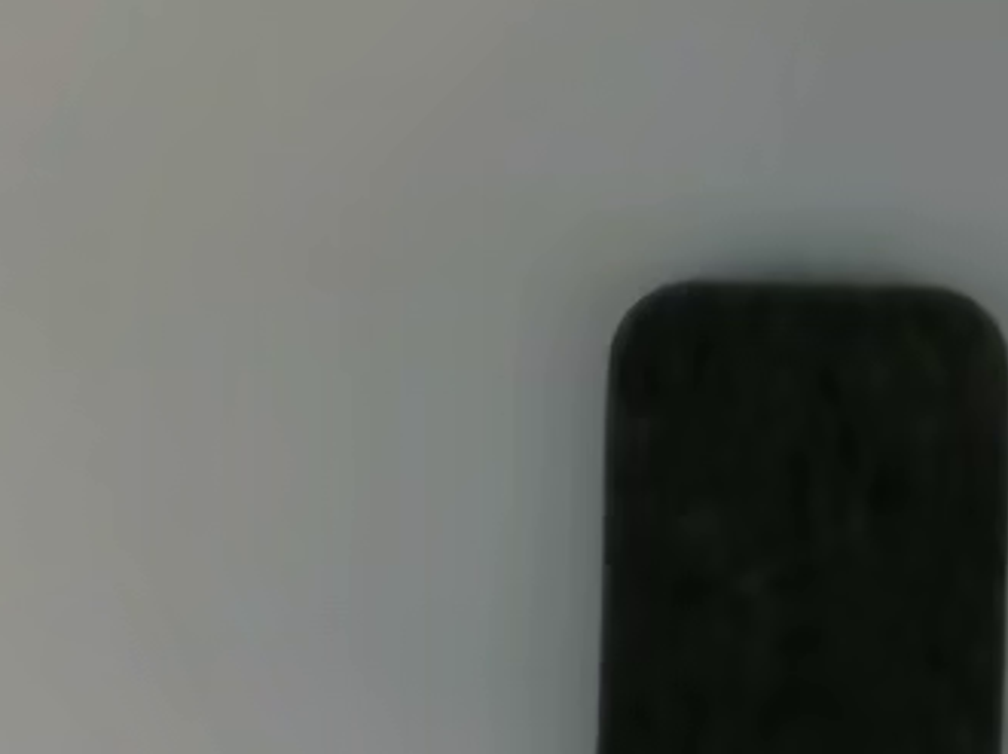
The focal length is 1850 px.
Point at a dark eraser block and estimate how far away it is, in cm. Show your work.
Location: (804, 438)
Endpoints: (604, 730), (998, 742)
Apparent span = √((998 − 604)² + (742 − 730)²) = 394 px
True span ≈ 5.3 cm
Distance from the camera = focal length × true span / apparent span = 1850 × 5.3 / 394 = 24.9 cm
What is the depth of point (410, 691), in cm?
26.4
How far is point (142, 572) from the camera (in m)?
0.264
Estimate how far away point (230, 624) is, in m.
0.264
